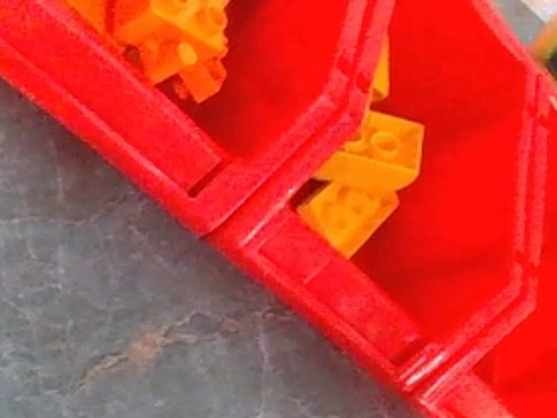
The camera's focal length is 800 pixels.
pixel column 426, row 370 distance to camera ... 13.2in
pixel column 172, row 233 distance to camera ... 12.0in
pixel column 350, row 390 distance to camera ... 14.2in
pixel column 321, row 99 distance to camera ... 10.6in
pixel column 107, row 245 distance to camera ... 11.1in
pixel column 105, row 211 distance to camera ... 11.2in
